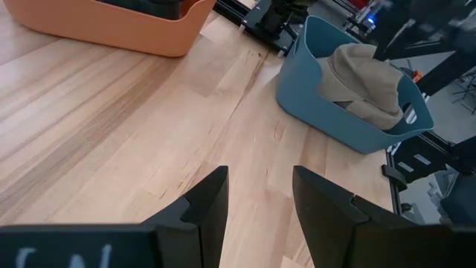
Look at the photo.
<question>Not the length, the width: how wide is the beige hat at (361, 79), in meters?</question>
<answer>My estimate is 0.094 m.</answer>
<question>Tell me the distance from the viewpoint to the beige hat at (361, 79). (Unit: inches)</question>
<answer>The beige hat at (361, 79) sits about 15.9 in away.</answer>
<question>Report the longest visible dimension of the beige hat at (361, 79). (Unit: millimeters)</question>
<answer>140 mm, roughly.</answer>
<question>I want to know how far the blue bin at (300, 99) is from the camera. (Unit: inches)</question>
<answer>About 16.3 in from the camera.</answer>
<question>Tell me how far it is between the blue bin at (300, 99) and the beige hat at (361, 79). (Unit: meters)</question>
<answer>Just about 0.106 m.</answer>
